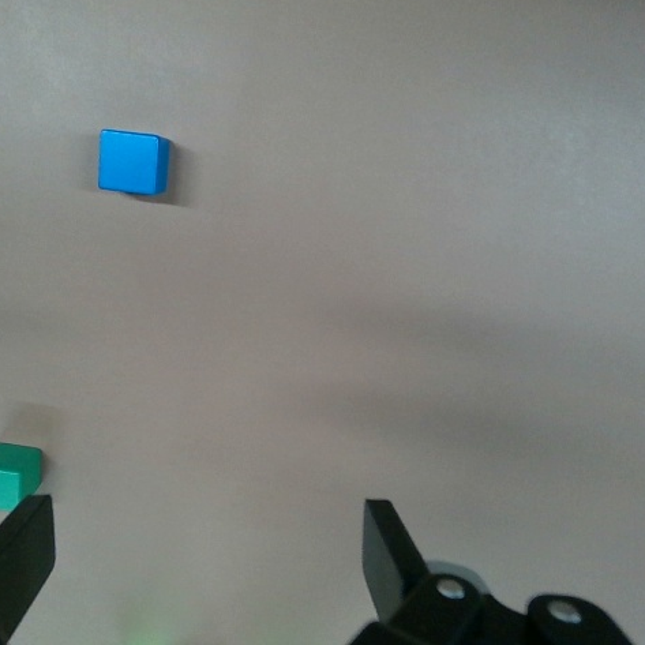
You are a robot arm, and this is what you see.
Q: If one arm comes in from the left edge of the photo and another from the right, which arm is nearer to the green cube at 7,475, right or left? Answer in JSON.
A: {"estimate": "left"}
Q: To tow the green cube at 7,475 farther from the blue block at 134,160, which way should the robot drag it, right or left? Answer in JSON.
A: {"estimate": "left"}
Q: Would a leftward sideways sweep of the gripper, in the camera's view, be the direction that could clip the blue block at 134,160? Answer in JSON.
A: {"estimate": "yes"}
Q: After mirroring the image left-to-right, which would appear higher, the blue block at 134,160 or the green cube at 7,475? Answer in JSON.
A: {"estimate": "the blue block"}
